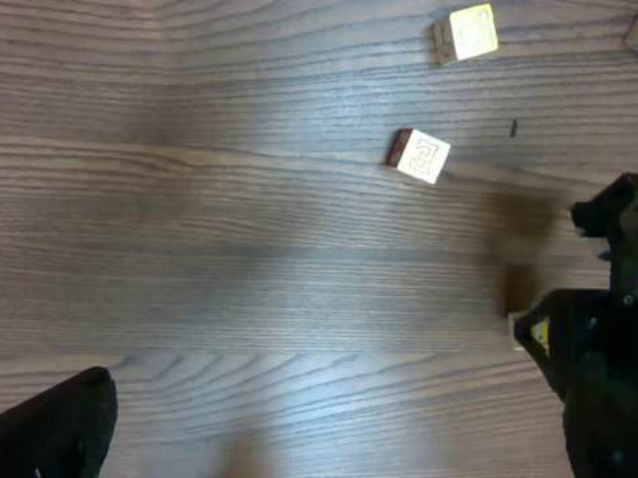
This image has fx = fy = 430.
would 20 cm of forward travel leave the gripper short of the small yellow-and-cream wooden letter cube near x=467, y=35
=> Yes.
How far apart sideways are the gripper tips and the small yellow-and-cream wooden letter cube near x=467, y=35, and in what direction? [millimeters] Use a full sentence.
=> The lateral move that lines the hand up with the small yellow-and-cream wooden letter cube near x=467, y=35 is 88 mm to the right.
